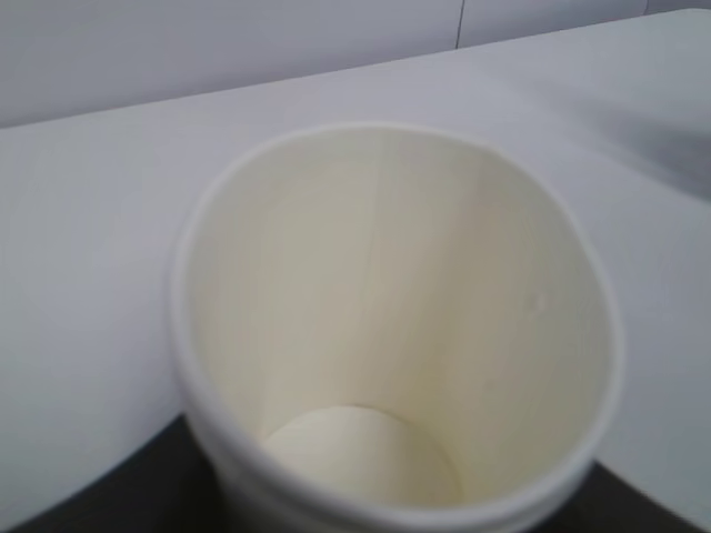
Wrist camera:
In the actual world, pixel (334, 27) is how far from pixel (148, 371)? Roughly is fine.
The distance of pixel (334, 27) from pixel (148, 371) is about 30 cm.
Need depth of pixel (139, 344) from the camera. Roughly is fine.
From the viewpoint of this photo, pixel (139, 344) is 18 cm away.
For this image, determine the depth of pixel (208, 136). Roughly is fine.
Seen from the camera, pixel (208, 136) lies at a depth of 30 cm.
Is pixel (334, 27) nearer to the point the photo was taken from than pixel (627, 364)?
no
